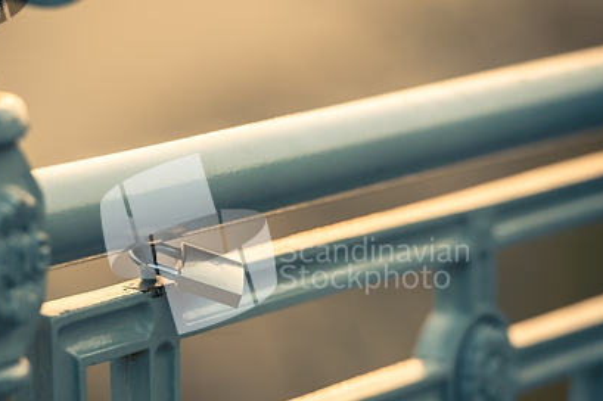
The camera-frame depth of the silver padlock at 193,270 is 1.2 m.
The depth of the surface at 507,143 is 1.4 m.
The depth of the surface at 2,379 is 1.0 m.
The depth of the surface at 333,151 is 1.2 m.
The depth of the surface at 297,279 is 1.3 m.
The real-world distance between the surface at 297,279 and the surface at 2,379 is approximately 0.3 m.
